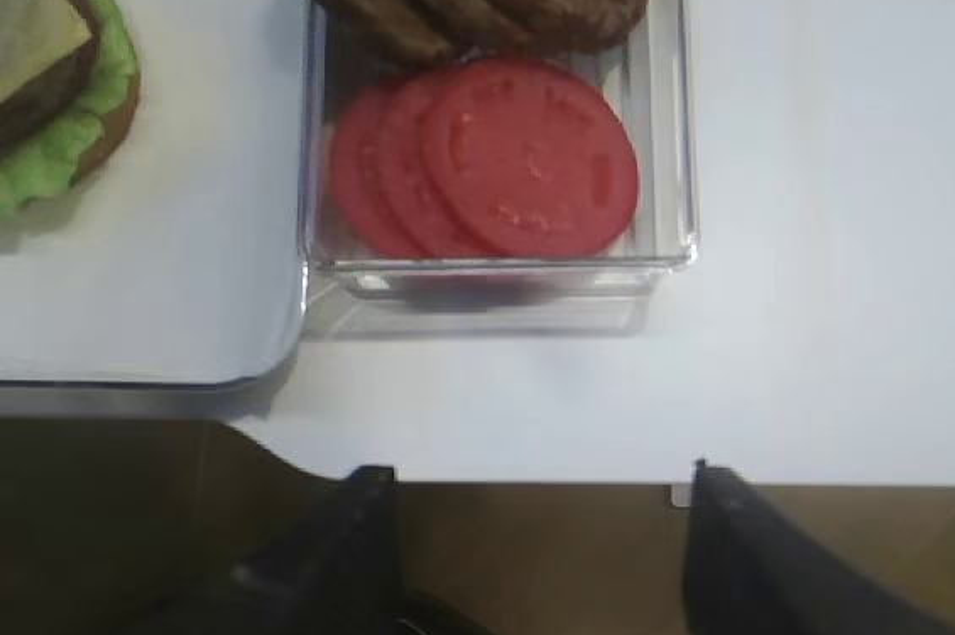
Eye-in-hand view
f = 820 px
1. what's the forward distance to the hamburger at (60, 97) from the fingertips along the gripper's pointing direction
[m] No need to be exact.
about 0.21 metres
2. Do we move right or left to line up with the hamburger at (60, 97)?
left
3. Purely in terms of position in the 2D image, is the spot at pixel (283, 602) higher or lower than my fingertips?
lower
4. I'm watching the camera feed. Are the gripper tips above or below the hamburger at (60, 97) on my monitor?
below
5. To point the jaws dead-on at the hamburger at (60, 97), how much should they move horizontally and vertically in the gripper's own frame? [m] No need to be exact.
left 0.17 metres, then up 0.05 metres
